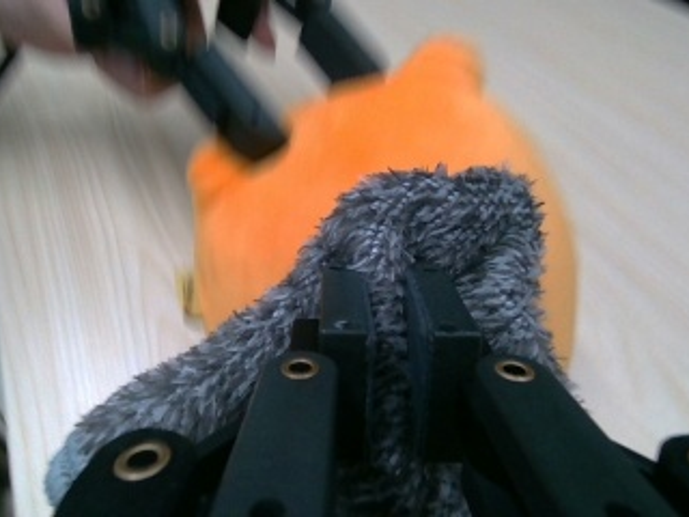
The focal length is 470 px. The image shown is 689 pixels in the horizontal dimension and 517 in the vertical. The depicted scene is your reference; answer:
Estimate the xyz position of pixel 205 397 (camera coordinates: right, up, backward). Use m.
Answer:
(-0.025, -0.025, -0.083)

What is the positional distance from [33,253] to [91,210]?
37 millimetres

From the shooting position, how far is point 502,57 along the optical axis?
385 millimetres

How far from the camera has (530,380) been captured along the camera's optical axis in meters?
0.067

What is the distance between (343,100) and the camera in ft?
0.486

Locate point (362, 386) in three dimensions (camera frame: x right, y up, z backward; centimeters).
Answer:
(0.3, -2.0, -7.5)

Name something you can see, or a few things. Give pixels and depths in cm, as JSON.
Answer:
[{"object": "cloth", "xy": [438, 216], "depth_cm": 9.7}, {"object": "plush", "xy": [308, 194], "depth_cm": 14.1}]

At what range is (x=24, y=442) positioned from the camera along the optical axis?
17.5cm

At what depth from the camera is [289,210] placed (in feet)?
0.466

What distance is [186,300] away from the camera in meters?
0.219

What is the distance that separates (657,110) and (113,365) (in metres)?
0.389

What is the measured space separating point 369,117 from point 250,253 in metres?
0.056

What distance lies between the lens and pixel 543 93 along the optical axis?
0.351m

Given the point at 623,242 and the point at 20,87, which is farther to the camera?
the point at 20,87

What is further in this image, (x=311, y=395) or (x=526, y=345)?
(x=526, y=345)

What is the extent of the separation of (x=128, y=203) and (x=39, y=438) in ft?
0.423

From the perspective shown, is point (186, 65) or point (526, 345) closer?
point (526, 345)

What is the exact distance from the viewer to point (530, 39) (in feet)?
1.339
